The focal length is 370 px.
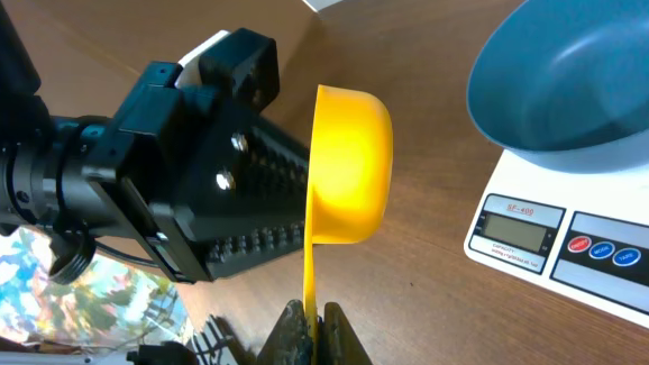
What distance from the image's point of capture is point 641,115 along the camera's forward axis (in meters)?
0.265

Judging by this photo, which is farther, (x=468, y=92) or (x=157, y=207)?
(x=468, y=92)

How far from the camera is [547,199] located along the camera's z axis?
11.80 inches

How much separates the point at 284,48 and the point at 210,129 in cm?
89.7

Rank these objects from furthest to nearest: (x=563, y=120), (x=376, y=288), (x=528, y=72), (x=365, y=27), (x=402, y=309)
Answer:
(x=365, y=27)
(x=376, y=288)
(x=402, y=309)
(x=528, y=72)
(x=563, y=120)

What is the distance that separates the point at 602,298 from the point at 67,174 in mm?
326

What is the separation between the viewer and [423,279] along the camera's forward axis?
1.228 feet

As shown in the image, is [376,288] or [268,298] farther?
[268,298]

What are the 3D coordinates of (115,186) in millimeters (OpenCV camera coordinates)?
(-77, 2, 132)

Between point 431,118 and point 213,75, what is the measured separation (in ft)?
1.161

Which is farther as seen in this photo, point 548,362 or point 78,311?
point 78,311

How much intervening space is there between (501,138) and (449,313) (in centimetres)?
16.5

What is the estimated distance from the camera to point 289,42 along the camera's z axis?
98.8cm

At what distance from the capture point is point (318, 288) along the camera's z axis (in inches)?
19.00

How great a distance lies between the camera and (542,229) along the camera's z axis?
0.294 m

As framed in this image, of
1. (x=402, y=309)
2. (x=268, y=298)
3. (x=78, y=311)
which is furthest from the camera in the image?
(x=78, y=311)

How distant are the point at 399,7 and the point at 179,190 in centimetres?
67.3

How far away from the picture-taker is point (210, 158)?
147 mm

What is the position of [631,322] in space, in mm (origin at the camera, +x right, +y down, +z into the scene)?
(206, 94, 244)

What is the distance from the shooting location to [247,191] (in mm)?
147

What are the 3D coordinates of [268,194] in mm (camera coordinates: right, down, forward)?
(-23, 5, 149)

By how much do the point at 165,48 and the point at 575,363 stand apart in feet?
2.982

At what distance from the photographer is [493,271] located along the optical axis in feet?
1.072
